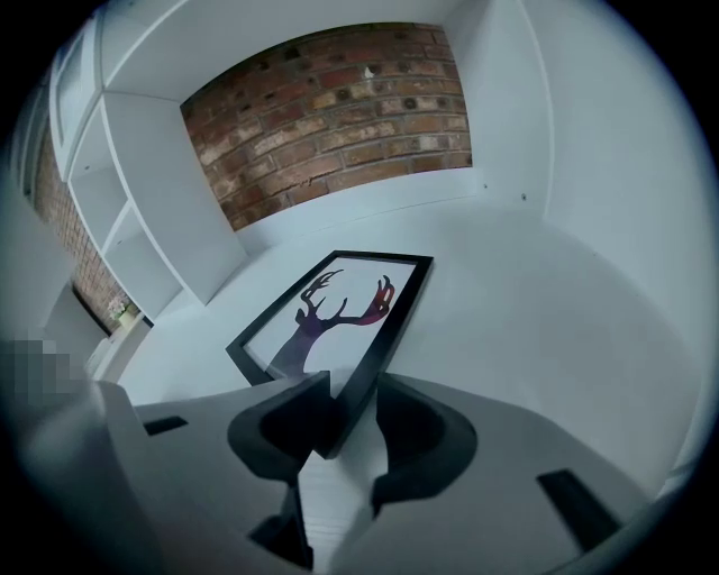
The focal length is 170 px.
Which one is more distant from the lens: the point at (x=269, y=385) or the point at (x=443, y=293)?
The point at (x=443, y=293).
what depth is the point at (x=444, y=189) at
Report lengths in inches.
About 14.7 inches.
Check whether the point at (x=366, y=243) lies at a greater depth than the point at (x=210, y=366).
Yes.
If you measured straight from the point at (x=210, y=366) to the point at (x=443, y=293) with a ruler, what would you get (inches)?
About 10.9 inches.
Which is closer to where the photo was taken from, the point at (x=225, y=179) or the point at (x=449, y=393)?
The point at (x=449, y=393).
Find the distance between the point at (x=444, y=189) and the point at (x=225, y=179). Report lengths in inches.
About 24.6 inches.
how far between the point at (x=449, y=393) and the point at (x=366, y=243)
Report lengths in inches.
About 10.0 inches.
